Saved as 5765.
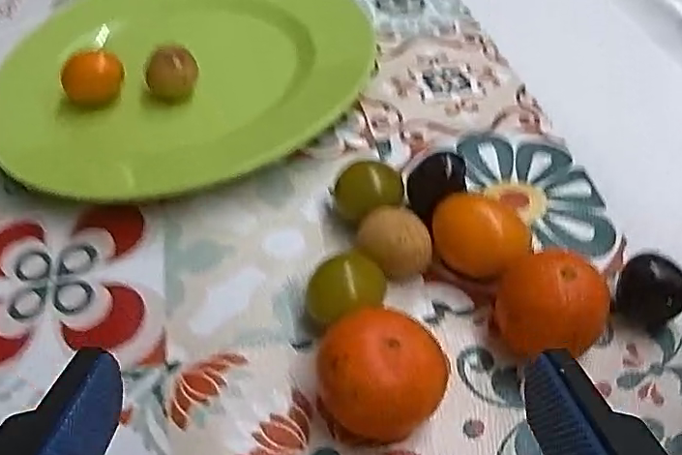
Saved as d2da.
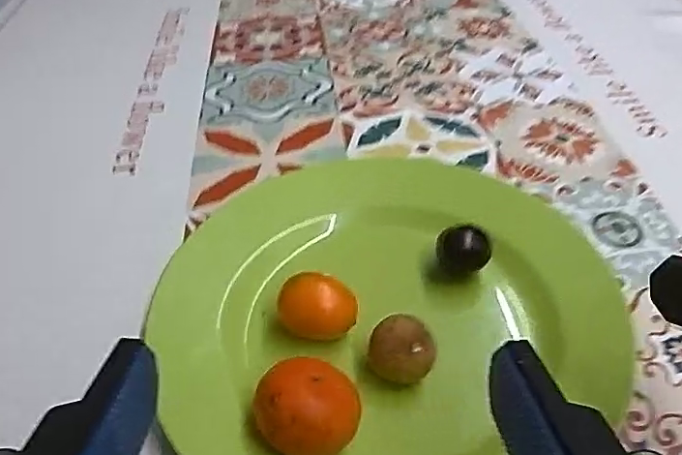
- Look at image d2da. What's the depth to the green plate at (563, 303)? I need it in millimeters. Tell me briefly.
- Looks like 258 mm.
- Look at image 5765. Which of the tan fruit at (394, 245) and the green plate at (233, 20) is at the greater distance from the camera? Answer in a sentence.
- That's the green plate.
